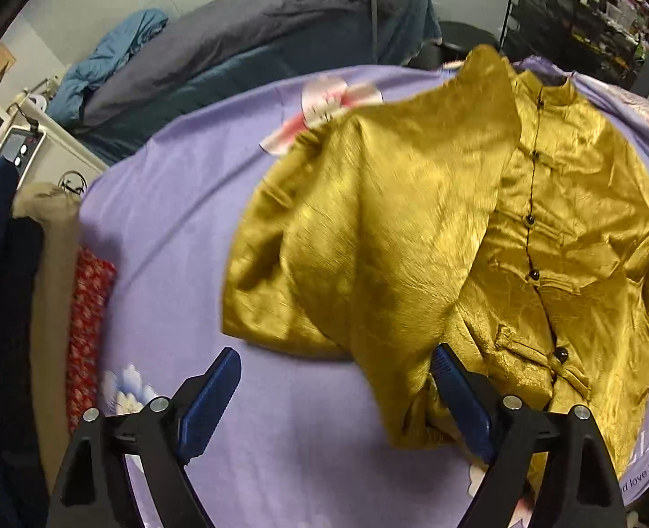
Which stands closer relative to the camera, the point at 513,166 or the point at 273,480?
the point at 273,480

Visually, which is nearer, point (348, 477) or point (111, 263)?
point (348, 477)

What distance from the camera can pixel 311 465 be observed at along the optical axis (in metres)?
0.179

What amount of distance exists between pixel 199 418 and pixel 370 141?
15.2 cm

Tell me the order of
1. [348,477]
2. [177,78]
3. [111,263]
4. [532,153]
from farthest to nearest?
[177,78] > [111,263] > [532,153] > [348,477]

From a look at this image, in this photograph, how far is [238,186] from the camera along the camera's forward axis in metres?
0.279

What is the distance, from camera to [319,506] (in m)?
0.164

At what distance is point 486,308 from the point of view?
0.178 metres

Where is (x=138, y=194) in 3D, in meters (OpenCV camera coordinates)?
(-0.267, -0.101, 0.319)

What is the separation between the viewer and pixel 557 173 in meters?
0.198

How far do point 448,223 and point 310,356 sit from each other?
145mm

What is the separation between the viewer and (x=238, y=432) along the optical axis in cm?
19.9

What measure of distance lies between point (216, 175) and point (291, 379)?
234 millimetres

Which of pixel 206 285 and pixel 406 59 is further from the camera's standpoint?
pixel 406 59

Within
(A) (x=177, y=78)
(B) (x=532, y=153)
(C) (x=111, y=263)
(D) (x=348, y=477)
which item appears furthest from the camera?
(A) (x=177, y=78)

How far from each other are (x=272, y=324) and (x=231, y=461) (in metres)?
0.146

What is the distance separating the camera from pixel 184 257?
264 millimetres

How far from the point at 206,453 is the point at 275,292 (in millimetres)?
179

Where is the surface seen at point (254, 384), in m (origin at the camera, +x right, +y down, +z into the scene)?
(-0.060, 0.101, 0.211)

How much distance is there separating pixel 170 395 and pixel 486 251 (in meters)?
0.320

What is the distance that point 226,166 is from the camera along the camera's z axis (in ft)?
0.960

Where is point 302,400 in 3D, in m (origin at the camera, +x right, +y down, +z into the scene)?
(-0.018, 0.108, 0.199)

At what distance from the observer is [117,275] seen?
0.281m
